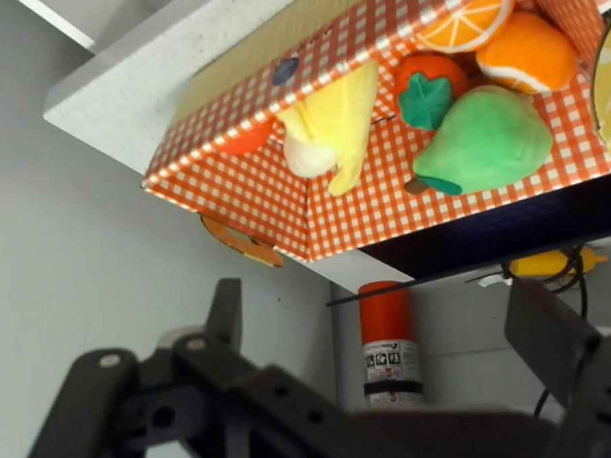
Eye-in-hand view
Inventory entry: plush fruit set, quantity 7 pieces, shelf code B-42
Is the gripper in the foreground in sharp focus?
No, the dark gripper in the foreground looks blurry.

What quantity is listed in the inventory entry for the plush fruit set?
The entry lists a quantity of 7 pieces.

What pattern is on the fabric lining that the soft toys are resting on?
Orange and white gingham checks

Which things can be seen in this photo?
Plush fruits, checked lined container, red cylinder, cables, dark gripper

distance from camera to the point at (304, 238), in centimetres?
Approximately 43.4 centimetres.

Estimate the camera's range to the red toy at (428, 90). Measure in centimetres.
Around 32.4 centimetres.

